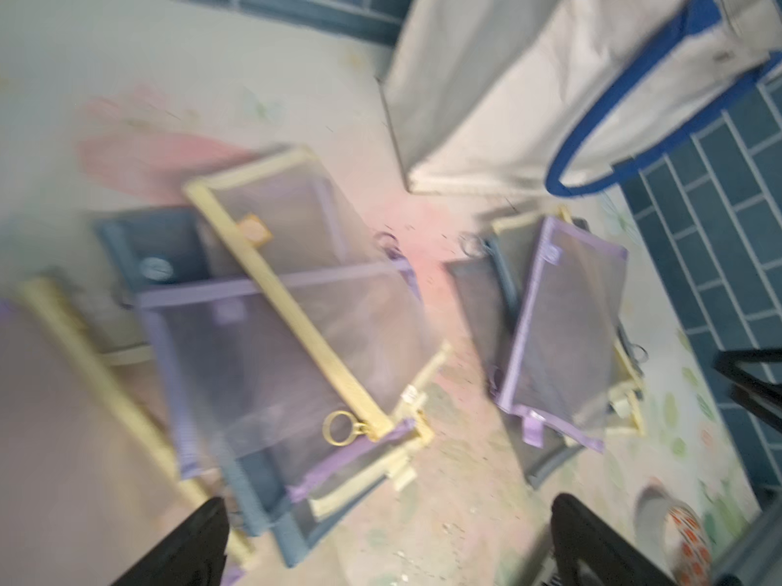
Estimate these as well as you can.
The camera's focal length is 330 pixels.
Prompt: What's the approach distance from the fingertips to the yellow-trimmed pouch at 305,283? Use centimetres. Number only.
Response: 20.1

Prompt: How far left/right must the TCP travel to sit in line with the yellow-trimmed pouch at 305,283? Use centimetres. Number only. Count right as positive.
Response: -7.2

